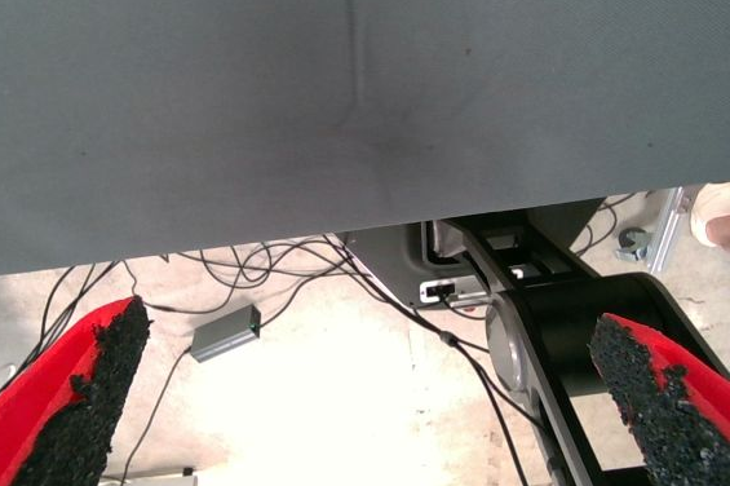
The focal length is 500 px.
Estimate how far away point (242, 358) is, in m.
1.54
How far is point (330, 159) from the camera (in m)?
0.23
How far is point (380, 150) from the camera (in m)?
0.23
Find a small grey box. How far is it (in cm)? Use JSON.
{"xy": [234, 328], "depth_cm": 138.3}
